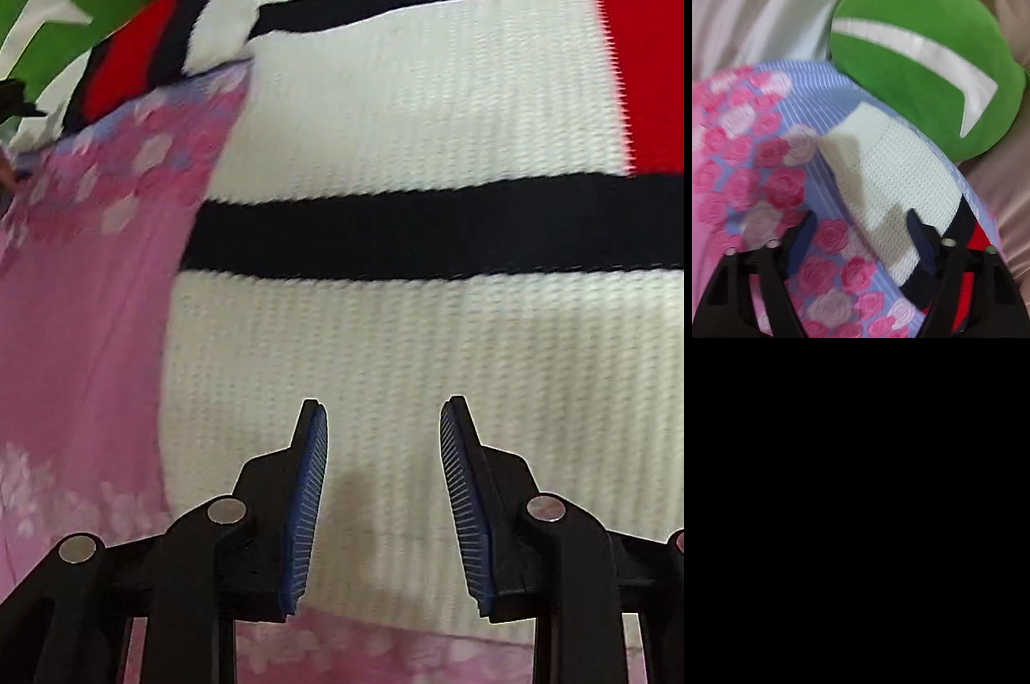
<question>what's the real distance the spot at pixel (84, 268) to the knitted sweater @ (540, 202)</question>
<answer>30.5 cm</answer>
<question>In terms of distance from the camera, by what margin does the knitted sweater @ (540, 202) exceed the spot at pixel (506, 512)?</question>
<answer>10.2 cm</answer>
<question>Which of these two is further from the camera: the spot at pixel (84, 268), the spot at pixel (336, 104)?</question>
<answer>the spot at pixel (84, 268)</answer>
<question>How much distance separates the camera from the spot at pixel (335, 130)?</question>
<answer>24.5 cm</answer>
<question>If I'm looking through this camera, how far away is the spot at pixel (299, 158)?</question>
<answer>25.2 cm</answer>
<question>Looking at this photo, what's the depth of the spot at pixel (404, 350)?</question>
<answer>19.4 cm</answer>
